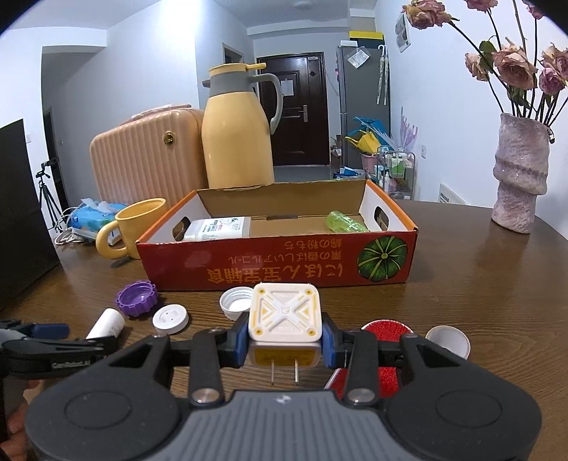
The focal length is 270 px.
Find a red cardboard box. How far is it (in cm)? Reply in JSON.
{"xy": [277, 262], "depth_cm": 28.8}
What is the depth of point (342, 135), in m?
2.77
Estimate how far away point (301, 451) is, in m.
0.04
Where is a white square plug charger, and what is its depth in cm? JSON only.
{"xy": [285, 315], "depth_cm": 12.9}
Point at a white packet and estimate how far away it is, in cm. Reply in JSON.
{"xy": [216, 228], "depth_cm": 32.7}
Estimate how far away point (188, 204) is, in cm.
43.5
